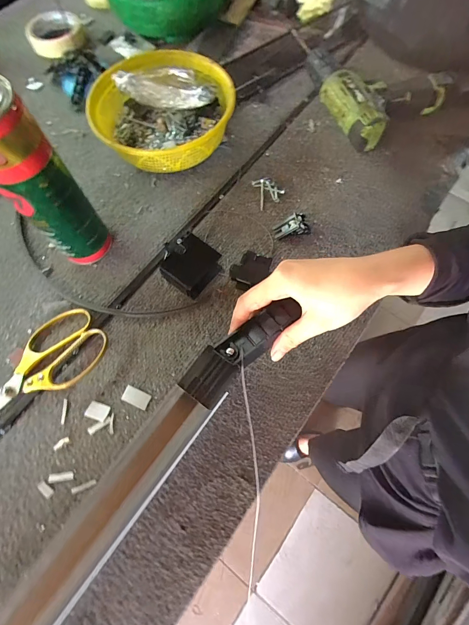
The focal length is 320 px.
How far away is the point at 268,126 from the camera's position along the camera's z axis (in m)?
0.486

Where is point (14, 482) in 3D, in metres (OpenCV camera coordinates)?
(-0.225, 0.174, 0.324)

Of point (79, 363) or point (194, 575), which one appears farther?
point (79, 363)

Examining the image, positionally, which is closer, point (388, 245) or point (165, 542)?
point (165, 542)

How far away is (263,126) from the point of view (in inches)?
19.06

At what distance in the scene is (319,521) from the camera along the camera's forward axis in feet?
3.672

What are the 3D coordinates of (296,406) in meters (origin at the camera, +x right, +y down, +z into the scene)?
(0.070, 0.105, 0.354)

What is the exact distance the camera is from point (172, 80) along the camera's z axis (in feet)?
1.444

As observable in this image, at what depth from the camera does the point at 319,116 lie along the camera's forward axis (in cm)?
49.1

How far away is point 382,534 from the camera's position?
415 mm

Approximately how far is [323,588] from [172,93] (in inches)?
57.19

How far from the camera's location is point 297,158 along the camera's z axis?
0.468 meters

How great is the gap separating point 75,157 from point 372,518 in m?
0.670

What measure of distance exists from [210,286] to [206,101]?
10.35 inches

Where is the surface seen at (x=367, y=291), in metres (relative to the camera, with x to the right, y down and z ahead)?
(0.111, -0.018, 0.265)

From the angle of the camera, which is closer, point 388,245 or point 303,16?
point 388,245

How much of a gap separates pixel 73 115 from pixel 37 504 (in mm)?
548

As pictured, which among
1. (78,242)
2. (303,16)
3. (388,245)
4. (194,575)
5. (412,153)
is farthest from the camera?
(303,16)

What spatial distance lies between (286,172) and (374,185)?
0.127 m

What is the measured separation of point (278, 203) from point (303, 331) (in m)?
0.231

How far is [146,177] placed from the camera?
0.459 m

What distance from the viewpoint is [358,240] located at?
0.425 m

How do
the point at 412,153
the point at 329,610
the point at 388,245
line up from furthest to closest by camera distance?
the point at 329,610 → the point at 412,153 → the point at 388,245
